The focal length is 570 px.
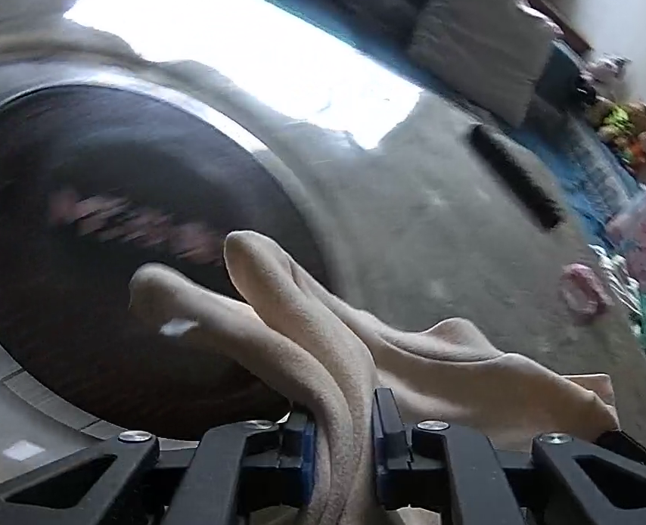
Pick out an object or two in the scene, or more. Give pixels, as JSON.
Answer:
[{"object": "cream garment", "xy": [312, 339]}]

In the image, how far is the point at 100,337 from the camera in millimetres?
230

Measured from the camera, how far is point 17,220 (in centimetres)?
23.4

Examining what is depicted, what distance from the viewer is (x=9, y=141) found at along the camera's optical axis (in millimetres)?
254

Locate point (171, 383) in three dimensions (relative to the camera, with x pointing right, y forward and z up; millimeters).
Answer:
(-67, 238, -53)

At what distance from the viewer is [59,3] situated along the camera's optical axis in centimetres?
34.0

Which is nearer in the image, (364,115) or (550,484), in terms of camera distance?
(550,484)

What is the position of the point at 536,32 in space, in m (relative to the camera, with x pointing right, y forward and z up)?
(0.828, 1.938, 0.902)

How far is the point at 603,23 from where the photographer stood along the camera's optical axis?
2.452 meters

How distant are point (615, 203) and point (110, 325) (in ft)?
7.113

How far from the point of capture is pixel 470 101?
1990 millimetres

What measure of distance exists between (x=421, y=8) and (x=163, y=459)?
6.855 ft

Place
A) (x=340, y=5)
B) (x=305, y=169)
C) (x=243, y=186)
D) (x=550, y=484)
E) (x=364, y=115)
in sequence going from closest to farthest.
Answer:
1. (x=550, y=484)
2. (x=243, y=186)
3. (x=305, y=169)
4. (x=364, y=115)
5. (x=340, y=5)

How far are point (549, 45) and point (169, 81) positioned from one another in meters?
2.074

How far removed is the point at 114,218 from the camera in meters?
0.273

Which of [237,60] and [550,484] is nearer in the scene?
[550,484]

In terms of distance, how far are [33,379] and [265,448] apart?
13.7 cm

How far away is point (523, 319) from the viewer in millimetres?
471
